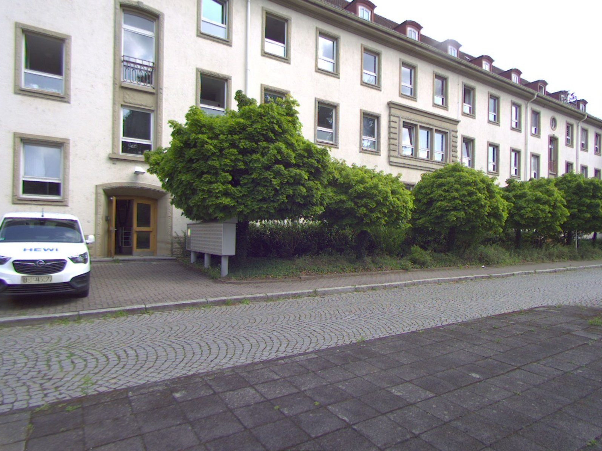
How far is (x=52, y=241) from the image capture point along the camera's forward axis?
306 inches

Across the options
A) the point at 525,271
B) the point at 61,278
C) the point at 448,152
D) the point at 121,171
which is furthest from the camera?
the point at 448,152

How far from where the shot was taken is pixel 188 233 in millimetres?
14293

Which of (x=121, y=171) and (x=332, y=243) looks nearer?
(x=121, y=171)

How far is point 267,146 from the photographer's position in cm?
1060

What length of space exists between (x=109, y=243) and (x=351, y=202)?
9194 millimetres

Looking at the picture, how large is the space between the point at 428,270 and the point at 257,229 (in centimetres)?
710

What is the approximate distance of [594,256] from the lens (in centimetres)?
2287

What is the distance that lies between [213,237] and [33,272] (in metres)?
4.91

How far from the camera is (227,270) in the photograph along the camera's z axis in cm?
1137

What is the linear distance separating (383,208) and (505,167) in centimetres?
1970

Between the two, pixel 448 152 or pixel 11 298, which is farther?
pixel 448 152

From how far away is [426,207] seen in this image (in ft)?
54.3

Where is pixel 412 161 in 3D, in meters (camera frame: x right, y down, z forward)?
(6.69, -3.70, 22.20)

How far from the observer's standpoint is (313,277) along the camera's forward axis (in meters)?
11.7

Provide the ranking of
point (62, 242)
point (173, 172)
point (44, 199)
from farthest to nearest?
point (44, 199) > point (173, 172) > point (62, 242)

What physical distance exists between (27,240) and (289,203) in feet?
20.3

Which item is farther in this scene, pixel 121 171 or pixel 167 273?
pixel 121 171

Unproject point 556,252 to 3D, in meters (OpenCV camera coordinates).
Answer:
(14.76, 1.49, 21.28)

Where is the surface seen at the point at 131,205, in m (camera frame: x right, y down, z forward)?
(-6.74, -0.75, 14.74)

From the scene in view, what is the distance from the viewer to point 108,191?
46.0 ft

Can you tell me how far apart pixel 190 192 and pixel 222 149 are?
151 centimetres

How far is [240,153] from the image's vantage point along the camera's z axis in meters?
10.5
